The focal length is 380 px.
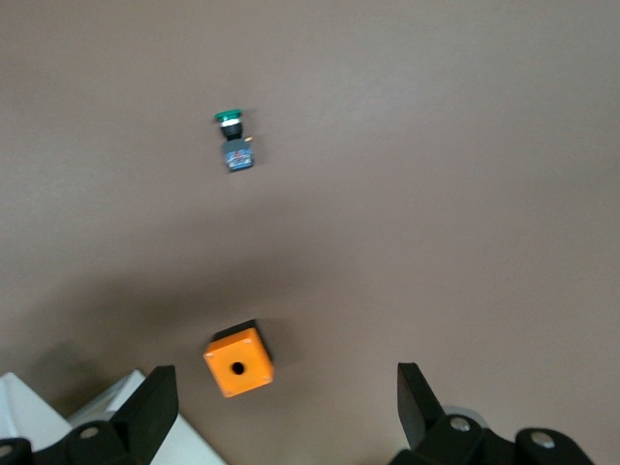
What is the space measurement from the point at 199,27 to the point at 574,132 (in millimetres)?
552

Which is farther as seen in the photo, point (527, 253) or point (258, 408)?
point (258, 408)

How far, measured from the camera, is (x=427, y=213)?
0.565 m

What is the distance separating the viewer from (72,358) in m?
0.601

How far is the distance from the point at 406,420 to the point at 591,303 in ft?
2.089

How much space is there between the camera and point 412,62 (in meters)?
0.515

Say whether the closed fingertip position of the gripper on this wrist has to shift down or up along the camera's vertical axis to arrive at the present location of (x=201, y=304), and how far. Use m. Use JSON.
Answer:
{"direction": "down", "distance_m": 0.051}

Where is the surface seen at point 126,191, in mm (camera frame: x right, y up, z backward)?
(-271, 62, -543)

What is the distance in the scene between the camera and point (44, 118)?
0.516 m

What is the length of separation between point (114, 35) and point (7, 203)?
0.949 feet

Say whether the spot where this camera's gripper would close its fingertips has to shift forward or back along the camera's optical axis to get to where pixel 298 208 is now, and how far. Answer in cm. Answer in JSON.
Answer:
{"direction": "forward", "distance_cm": 39.4}

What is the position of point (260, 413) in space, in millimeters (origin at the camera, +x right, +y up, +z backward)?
(-89, -305, -636)

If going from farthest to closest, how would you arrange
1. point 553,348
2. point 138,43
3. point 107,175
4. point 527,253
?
point 553,348 → point 527,253 → point 107,175 → point 138,43

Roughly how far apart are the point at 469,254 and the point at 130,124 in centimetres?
53.6

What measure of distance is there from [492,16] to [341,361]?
55.4 cm

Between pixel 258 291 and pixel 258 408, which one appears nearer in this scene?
pixel 258 291

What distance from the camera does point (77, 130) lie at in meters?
0.521

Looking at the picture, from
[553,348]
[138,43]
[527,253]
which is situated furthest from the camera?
[553,348]

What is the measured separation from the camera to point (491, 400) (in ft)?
2.111

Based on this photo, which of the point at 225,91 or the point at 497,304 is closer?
the point at 225,91

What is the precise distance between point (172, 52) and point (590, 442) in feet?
3.081

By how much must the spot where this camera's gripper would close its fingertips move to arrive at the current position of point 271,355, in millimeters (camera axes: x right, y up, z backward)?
(-55, -138, -447)

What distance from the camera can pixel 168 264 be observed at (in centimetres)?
57.1

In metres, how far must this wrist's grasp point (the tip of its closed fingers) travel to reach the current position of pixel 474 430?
0.084

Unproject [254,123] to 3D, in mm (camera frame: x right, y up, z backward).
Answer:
(-82, 156, -528)

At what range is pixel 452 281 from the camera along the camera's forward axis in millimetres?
592

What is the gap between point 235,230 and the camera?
562 millimetres
